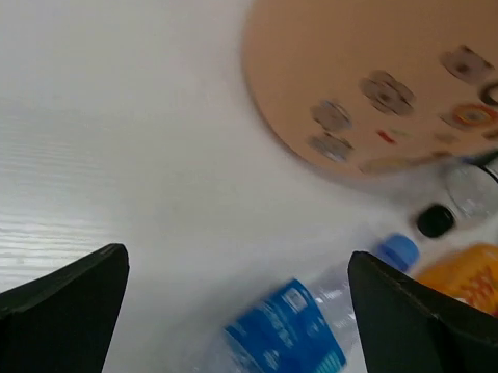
Prompt: Would the black cap @ <436, 219> survive a crop that discards the left half of the image?
A) no
B) yes
Response: B

Prompt: Does the black cap @ <436, 219> lie within pixel columns 0 to width / 2?
A) yes
B) no
Response: B

Prompt: Is the statement 'the white-blue cap @ <399, 252> is to the left of the gripper, as the camera sees it' true or false?
A) true
B) false
Response: B

